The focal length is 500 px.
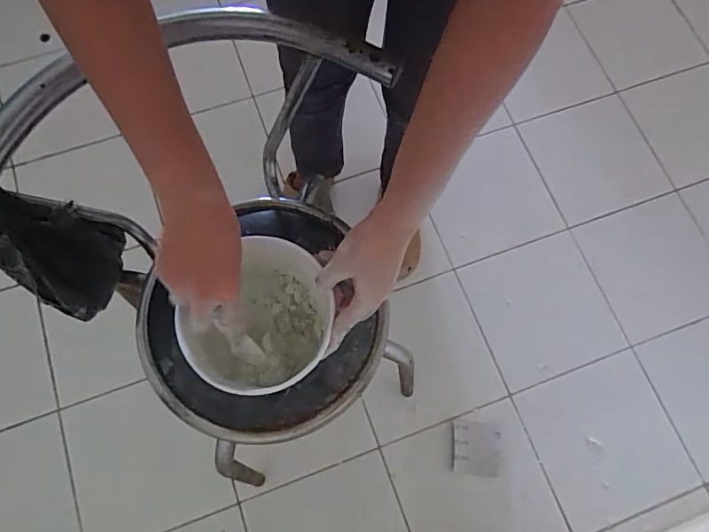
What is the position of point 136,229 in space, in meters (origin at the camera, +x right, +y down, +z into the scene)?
(-0.311, -0.052, 0.717)

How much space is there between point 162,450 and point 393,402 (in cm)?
51.0

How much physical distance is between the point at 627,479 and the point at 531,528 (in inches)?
9.53

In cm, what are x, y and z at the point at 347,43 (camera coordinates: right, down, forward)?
(-0.7, -22.7, 51.6)

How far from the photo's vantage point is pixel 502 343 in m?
1.165

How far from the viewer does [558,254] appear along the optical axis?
4.119ft

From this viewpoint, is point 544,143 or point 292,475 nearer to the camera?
point 292,475

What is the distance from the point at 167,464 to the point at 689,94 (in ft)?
5.826

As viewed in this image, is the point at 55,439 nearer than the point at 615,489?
No

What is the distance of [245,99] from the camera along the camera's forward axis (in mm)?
1350

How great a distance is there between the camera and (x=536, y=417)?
1.117 metres

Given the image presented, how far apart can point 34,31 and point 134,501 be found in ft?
4.532

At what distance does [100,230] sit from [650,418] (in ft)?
3.858

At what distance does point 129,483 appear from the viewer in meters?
1.062

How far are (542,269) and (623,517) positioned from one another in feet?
1.829

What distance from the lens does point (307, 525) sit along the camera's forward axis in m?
1.032

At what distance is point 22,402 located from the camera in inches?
49.70

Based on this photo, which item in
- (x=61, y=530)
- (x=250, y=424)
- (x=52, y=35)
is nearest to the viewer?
(x=250, y=424)

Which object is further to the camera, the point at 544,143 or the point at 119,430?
the point at 544,143

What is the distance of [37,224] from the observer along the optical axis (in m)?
0.540

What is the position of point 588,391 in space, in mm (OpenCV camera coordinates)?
(533, 286, 1149)

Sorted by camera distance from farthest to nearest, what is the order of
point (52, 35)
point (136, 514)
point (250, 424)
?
point (52, 35), point (136, 514), point (250, 424)

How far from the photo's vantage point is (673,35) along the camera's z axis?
1.492 meters
